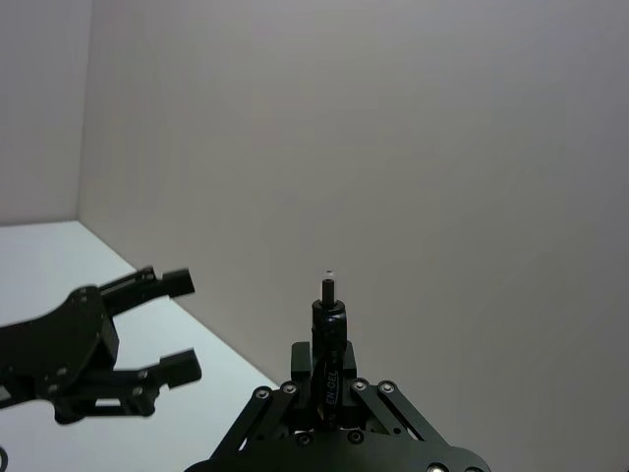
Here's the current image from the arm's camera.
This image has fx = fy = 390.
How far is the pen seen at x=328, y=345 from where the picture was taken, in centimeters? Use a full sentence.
The pen seen at x=328, y=345 sits 12.8 cm from the camera.

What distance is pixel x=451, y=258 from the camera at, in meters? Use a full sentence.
Pixel x=451, y=258 lies at roughly 0.402 m from the camera.

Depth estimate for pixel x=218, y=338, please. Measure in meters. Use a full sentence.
The range from the camera to pixel x=218, y=338 is 0.645 m.

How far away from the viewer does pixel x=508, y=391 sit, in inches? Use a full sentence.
The z-distance from the camera to pixel x=508, y=391 is 15.0 in.

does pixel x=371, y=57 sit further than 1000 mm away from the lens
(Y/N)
N.

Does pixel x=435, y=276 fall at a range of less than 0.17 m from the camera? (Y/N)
N.

